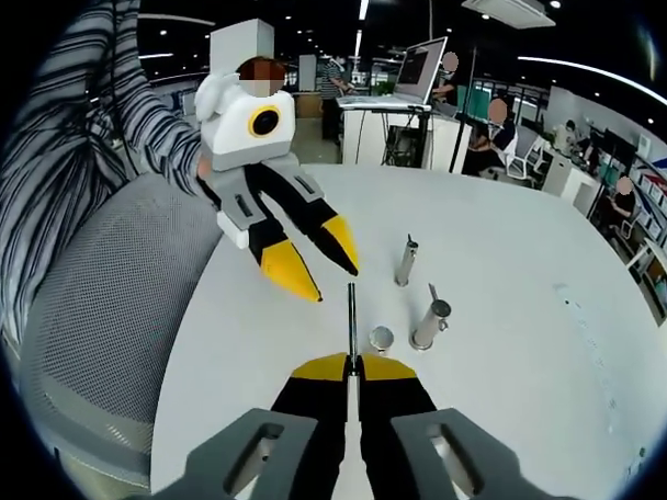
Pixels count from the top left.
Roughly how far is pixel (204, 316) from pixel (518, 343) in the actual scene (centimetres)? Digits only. 38.7
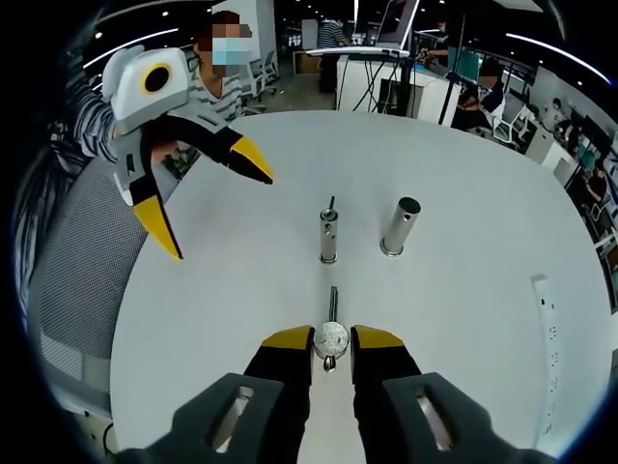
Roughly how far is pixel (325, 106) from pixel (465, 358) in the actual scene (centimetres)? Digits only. 297.7
